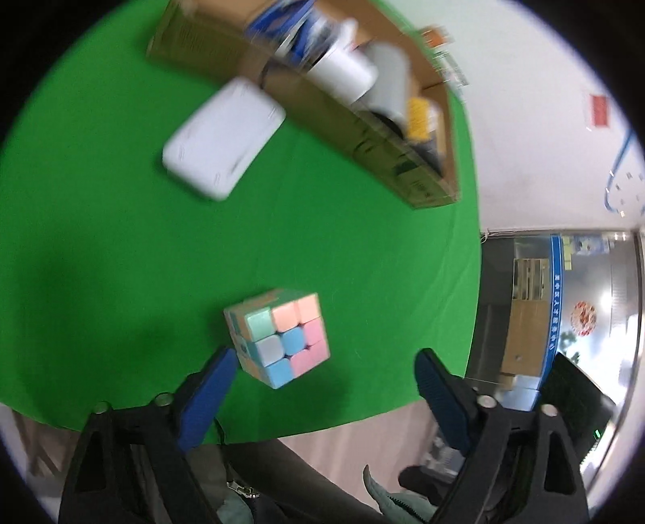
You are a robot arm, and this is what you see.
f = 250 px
[request] how much behind the pastel puzzle cube at pixel [278, 336] is the cardboard box at pixel [355, 133]
(in inches) Answer in a sentence.
[reply] The cardboard box at pixel [355, 133] sits deeper in the scene than the pastel puzzle cube at pixel [278, 336], by 2.0 inches.
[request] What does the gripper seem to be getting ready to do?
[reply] Pick up the puzzle cube
[request] Estimate the distance that separates the spot at pixel [491, 100] and the pastel puzzle cube at pixel [278, 336]. (in inches) Reply in plain English.
[reply] Straight-line distance, the spot at pixel [491, 100] to the pastel puzzle cube at pixel [278, 336]: 48.1 inches.
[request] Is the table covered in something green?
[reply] Yes, it is.
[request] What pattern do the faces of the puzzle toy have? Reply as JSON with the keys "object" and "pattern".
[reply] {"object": "puzzle cube", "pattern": "grid of pastel-coloured squares"}
[request] Let me know the depth of the white flat power bank at pixel [224, 139]. (in inches) Answer in a sentence.
[reply] The depth at the white flat power bank at pixel [224, 139] is 6.2 inches.
[request] Say how far the cardboard box at pixel [355, 133] is from the white flat power bank at pixel [224, 139]. (in inches) Answer in a sentence.
[reply] The actual distance between the cardboard box at pixel [355, 133] and the white flat power bank at pixel [224, 139] is close to 5.1 inches.
